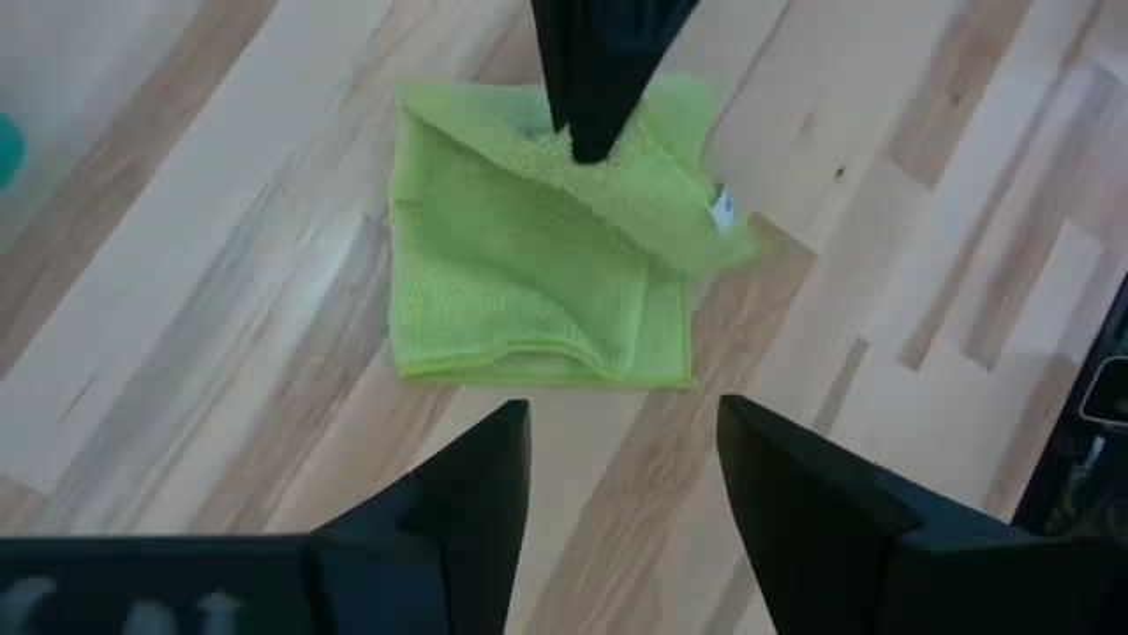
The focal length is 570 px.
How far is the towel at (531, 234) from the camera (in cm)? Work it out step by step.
Physical size ≈ 18.9 cm
Opposite edges: (392, 236), (750, 231)
Apparent size = sqrt((750 - 392)^2 + (236 - 231)^2) = 358 px
Distance from the camera = focal length * physical size / apparent size = 570 * 18.9 / 358 = 30.1 cm
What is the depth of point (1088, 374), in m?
0.343
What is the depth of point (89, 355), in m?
0.258
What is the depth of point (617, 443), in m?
0.298
